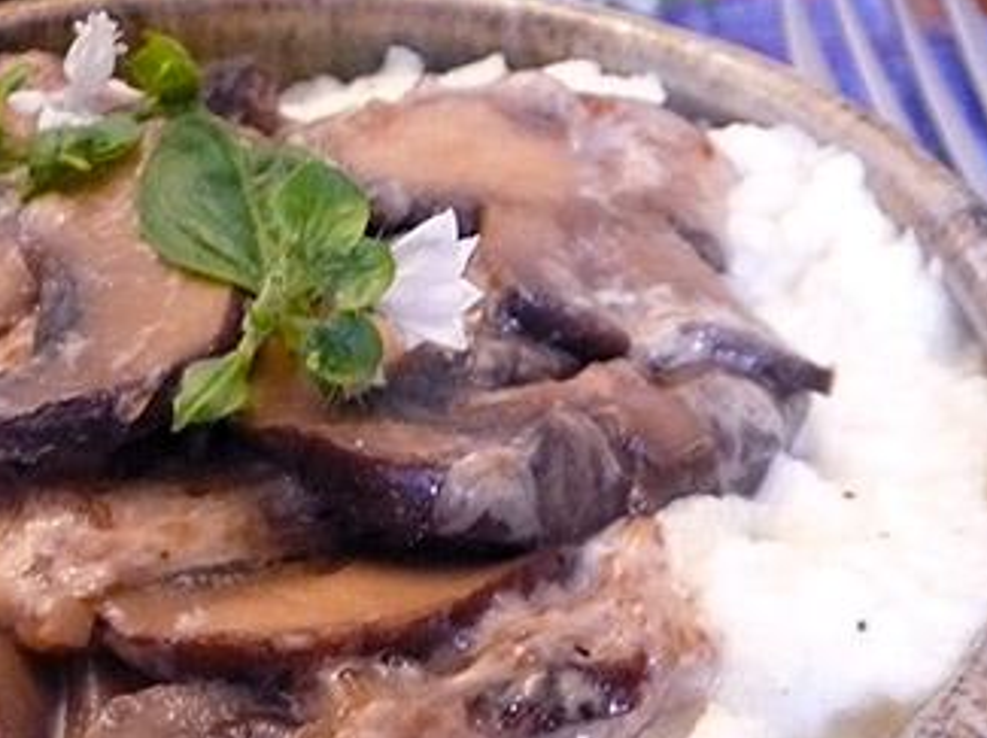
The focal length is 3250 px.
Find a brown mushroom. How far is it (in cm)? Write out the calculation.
Pixel: (299, 615)
Edge pixels: (104, 636), (542, 572)
Span in pixels = √((542 − 104)² + (636 − 572)²) = 443 px
Physical span ≈ 3.2 cm
Depth = focal length × physical span / span in pixels = 3250 × 3.2 / 443 = 23.5 cm
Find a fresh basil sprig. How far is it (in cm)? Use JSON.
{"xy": [204, 217], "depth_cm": 25.0}
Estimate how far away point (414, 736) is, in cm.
23.1
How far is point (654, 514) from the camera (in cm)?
24.9
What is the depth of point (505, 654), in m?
0.236
